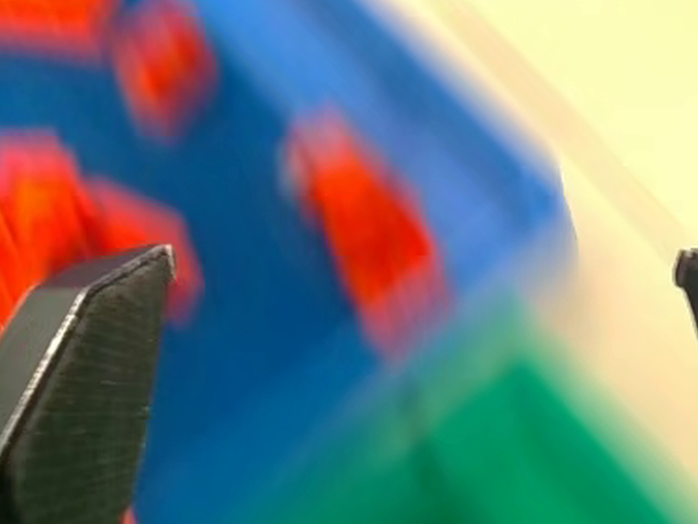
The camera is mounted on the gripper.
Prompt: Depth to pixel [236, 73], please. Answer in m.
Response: around 0.246 meters

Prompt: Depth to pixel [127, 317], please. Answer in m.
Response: around 0.084 meters

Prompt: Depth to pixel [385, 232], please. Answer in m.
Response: around 0.223 meters

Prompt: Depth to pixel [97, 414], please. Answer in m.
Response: around 0.073 meters

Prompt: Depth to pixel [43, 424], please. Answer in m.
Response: around 0.062 meters

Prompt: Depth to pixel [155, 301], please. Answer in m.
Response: around 0.095 meters

